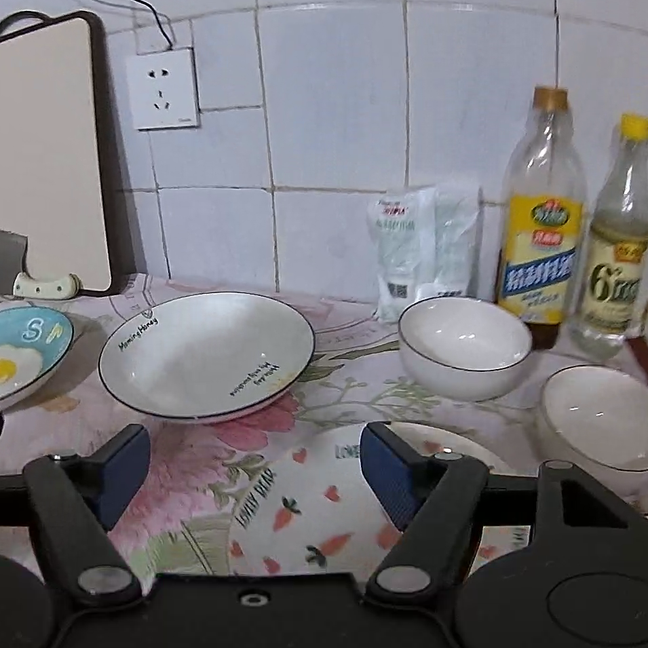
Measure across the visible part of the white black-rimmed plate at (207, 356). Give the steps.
Physical size ≈ 19.9 cm
Opposite edges: (98, 370), (315, 344)
Size in the image = √((315 - 98)² + (370 - 344)²) = 219 px
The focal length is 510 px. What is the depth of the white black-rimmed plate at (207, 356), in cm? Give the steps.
Distance from the camera = focal length · physical size / size in the image = 510 · 19.9 / 219 = 46.3 cm
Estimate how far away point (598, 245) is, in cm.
40.3
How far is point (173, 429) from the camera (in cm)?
41.8
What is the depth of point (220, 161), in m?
0.558
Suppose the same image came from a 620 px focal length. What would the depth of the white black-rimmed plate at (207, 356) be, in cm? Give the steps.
Distance from the camera = focal length · physical size / size in the image = 620 · 19.9 / 219 = 56.3 cm
